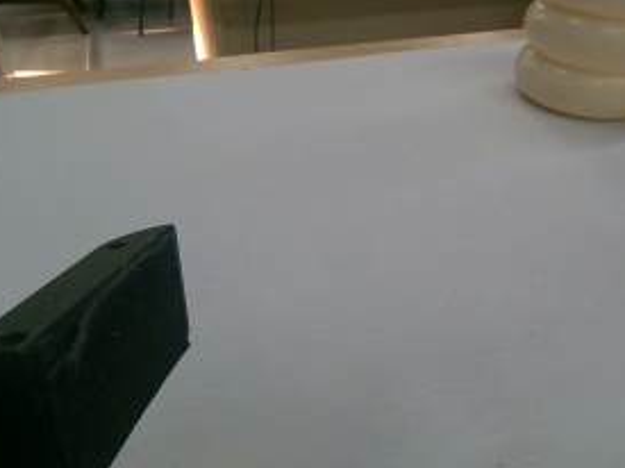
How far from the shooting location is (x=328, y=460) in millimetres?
139

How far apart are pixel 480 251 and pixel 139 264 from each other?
0.547ft

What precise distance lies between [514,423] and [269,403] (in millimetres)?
76

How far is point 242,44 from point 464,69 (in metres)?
1.265

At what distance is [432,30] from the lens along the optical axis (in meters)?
1.677

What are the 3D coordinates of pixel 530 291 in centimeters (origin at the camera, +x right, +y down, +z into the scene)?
(8.8, 2.3, 18.9)

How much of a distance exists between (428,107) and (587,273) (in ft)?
0.601

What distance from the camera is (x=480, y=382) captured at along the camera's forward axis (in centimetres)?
15.6

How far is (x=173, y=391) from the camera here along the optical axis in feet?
0.526

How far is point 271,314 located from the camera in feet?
0.611

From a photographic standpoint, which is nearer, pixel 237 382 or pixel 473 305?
pixel 237 382

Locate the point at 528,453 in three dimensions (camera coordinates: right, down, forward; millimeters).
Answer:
(63, 64, 136)

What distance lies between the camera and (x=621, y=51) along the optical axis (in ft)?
0.922

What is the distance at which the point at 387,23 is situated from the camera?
1.621 m

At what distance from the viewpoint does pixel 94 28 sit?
3.164 metres

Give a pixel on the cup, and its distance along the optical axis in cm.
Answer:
(607, 37), 28.0 cm

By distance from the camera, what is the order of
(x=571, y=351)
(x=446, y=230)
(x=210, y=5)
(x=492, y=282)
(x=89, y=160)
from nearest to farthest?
(x=571, y=351)
(x=492, y=282)
(x=446, y=230)
(x=89, y=160)
(x=210, y=5)

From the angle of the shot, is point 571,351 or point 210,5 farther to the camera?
point 210,5
